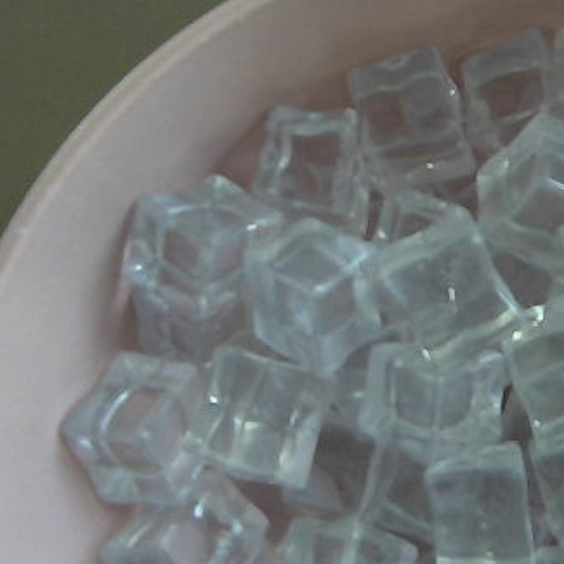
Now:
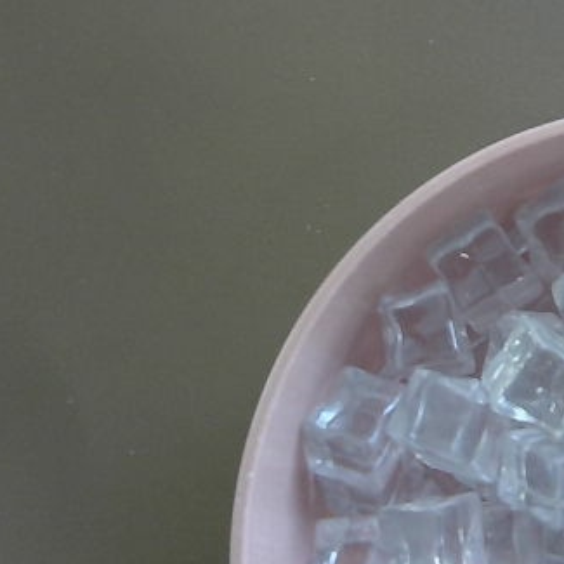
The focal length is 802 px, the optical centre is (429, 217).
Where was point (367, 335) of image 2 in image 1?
[246, 148]
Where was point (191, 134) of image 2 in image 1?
out of view
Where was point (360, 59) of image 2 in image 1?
out of view
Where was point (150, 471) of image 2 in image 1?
out of view
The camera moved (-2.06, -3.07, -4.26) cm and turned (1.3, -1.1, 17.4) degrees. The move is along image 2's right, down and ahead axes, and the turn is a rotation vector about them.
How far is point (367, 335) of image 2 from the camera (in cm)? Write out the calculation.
Match in image 1: (246, 148)
Lens distortion: small
With the camera's turn undone = (246, 148) rotated by (-1.3, 1.1, -17.4) degrees = (253, 222)
Parallax in x = 253 - 367 = -114 px
Pixels from centre = 253 - 429 = -176 px
Depth = (focal length * move right - pixels from centre * move ahead) / parallax = (802 * (-2.06) - (-176) * (-4.26)) / (-114) = (-1652.12 - 749.76) / (-114) = -2401.88 / (-114) = 21.1 cm
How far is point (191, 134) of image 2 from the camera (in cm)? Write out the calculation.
Match in image 1: out of view, so can't triangulate
Estimated depth ≈ 28.4 cm
